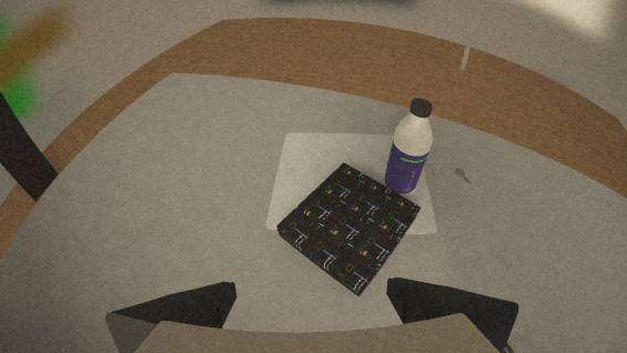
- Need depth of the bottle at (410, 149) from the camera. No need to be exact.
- 0.35 meters
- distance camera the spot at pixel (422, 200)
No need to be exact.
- 0.43 meters
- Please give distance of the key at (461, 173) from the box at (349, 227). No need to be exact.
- 0.28 meters
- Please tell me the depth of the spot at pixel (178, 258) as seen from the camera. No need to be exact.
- 0.37 meters
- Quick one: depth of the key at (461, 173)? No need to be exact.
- 0.46 meters
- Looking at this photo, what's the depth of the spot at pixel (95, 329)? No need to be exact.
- 0.27 meters
